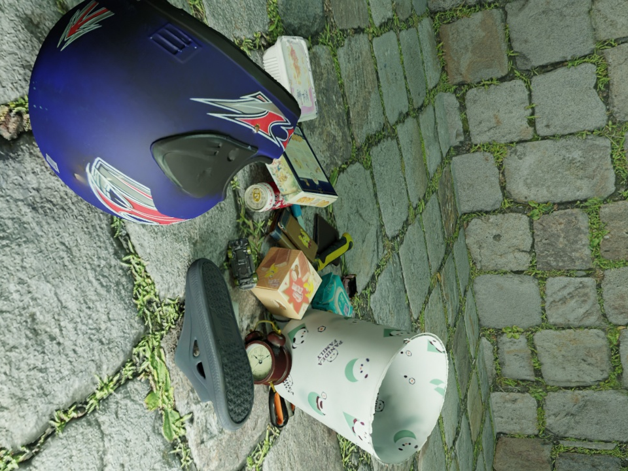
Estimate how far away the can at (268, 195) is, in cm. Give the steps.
Opposite edges: (244, 192), (291, 205)
Physical size across the line of sight ≈ 9.4 cm
Apparent size = √((291 - 244)² + (205 - 192)²) = 49 px
Focal length ≈ 600 px
Depth = focal length × physical size / apparent size = 600 × 9.4 / 49 = 115.1 cm
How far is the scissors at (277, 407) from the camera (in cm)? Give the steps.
Opposite edges: (275, 315), (283, 426)
Physical size across the line of sight ≈ 21.2 cm
Apparent size = √((283 - 275)² + (426 - 315)²) = 111 px
Depth = focal length × physical size / apparent size = 600 × 21.2 / 111 = 114.6 cm
